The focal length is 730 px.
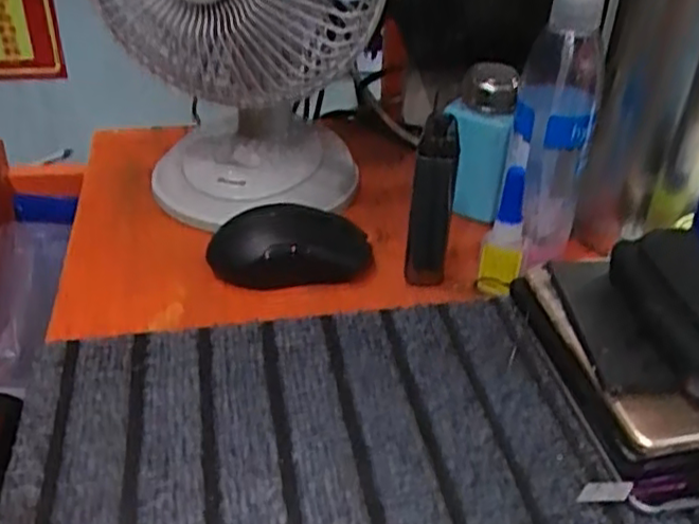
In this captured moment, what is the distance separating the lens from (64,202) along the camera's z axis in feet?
2.155

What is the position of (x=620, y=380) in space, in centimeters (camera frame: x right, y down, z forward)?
(13.2, 5.8, 35.4)

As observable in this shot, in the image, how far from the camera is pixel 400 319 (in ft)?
1.454

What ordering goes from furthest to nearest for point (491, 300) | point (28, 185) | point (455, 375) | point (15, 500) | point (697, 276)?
point (28, 185), point (491, 300), point (455, 375), point (697, 276), point (15, 500)

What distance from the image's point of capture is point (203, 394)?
1.277ft

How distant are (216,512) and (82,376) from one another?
0.399 ft

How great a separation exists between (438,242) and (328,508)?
0.210 meters

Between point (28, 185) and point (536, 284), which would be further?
point (28, 185)

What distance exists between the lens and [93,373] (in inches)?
15.72

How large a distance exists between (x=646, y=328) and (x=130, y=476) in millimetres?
265

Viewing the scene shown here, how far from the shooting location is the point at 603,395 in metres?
0.351

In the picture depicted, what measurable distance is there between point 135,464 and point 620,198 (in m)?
0.369

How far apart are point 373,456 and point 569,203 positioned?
22.7 cm

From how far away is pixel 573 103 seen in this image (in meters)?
0.448

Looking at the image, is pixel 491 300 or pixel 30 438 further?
pixel 491 300

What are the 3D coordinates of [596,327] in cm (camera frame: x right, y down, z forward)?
(12.9, 3.4, 37.9)

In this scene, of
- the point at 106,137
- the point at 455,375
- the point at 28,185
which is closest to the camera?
the point at 455,375

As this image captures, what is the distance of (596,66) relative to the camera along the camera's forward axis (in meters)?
0.443

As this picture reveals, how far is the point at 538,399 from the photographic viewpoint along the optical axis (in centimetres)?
38.9

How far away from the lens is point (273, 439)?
361mm

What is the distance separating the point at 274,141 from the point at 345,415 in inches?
11.10

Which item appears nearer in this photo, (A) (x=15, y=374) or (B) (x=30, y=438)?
(B) (x=30, y=438)

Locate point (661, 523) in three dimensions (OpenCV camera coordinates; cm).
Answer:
(13.9, 11.7, 32.3)
